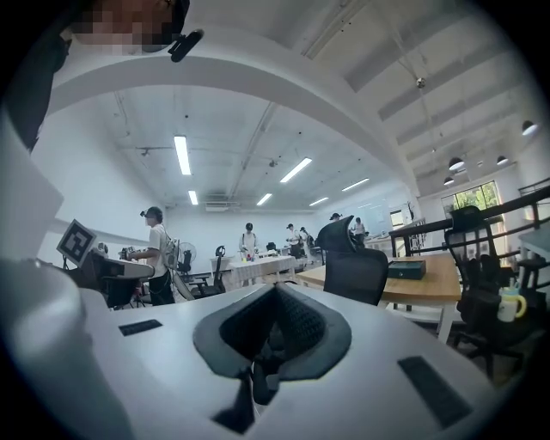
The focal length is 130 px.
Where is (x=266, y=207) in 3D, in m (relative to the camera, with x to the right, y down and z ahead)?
(-0.446, -0.562, 6.503)

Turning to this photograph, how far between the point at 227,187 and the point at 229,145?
2.283 meters

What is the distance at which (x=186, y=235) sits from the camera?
4904 mm

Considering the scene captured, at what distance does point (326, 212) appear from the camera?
685.7cm

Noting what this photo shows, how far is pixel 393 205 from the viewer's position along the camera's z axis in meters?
4.226

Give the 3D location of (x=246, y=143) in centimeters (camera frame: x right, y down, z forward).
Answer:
(-70.8, -181.8, 283.8)

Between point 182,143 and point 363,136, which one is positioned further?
point 182,143

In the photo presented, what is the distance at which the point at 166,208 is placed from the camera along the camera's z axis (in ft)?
15.566

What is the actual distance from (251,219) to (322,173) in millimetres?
3911

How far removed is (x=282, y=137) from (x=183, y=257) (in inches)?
215.54

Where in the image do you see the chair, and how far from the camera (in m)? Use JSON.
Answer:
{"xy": [352, 263], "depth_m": 0.568}

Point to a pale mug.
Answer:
[512,303]

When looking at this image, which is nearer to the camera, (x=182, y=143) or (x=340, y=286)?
(x=340, y=286)

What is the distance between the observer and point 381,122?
95.69 inches

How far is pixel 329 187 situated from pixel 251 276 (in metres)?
6.234

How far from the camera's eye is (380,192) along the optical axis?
15.356 ft

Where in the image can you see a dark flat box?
(406, 268)

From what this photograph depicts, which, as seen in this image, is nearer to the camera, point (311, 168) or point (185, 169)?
point (185, 169)

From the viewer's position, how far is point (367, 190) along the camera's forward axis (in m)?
5.164

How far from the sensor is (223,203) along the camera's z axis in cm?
545.4
